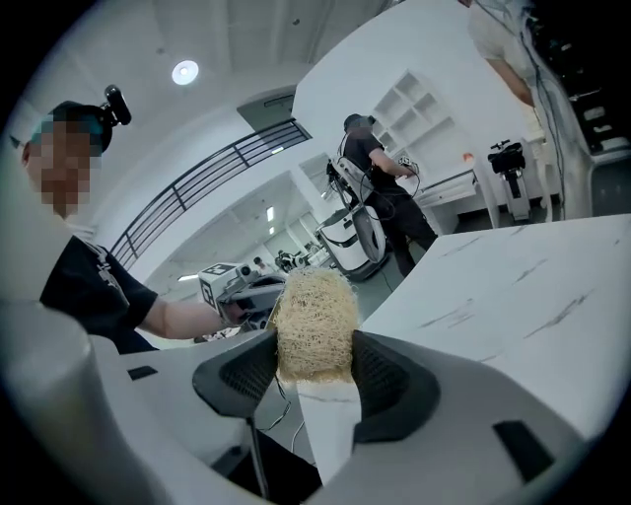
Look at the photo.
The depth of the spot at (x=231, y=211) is 2.85 m.
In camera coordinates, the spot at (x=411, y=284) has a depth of 0.39 m.
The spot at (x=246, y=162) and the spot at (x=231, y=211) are 1.08 m apart.
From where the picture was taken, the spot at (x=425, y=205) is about 1.38 m away.
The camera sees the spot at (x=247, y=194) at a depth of 2.54 m.
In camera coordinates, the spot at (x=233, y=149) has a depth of 2.49 m.
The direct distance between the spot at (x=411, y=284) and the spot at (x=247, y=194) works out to 2.93 m.
